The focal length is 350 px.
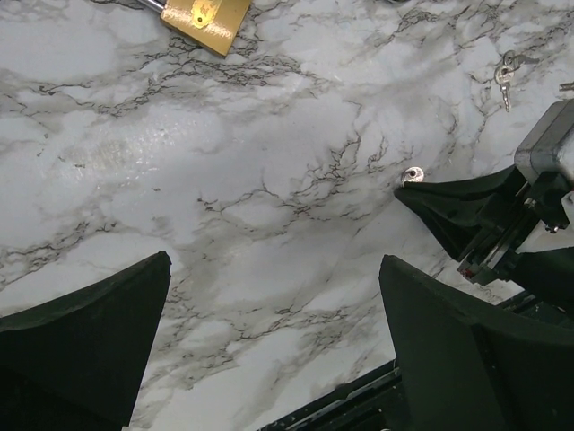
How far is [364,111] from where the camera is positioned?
305 mm

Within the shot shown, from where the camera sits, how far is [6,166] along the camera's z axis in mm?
238

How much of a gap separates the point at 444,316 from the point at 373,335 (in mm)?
275

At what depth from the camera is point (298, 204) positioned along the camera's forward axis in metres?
0.302

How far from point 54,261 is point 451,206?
295mm

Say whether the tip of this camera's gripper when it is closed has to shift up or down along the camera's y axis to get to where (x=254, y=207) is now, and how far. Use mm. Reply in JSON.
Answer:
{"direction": "up", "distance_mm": 29}

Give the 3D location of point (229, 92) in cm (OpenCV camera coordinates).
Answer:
(-4.7, -9.8, 27.1)

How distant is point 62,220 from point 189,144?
10.7 cm

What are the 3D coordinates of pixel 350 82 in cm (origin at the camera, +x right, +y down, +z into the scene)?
(5.2, -11.7, 29.7)

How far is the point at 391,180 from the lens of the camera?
0.323 meters

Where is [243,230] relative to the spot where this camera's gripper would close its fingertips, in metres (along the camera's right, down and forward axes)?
(-0.032, -0.010, 0.143)

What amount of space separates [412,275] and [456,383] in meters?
0.040

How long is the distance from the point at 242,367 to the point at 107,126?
8.90 inches

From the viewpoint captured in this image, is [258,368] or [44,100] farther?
[258,368]

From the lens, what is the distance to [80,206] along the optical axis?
25.4 centimetres

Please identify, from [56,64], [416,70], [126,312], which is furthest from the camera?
[416,70]

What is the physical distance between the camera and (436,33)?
12.32 inches

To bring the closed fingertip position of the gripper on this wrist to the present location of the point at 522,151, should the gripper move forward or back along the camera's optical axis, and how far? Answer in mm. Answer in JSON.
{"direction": "forward", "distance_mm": 20}

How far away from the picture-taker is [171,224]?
0.275 metres

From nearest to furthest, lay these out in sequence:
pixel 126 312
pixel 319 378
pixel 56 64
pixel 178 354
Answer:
pixel 126 312, pixel 56 64, pixel 178 354, pixel 319 378

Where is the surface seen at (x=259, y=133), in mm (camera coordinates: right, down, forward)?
(-24, -69, 283)

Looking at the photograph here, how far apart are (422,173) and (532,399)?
11.63 inches

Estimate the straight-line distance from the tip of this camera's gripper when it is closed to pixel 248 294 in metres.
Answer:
0.162

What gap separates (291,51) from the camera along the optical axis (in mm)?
279

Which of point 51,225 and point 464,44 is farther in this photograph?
point 464,44

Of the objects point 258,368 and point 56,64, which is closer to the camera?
point 56,64

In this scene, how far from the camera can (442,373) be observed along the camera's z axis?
0.091m
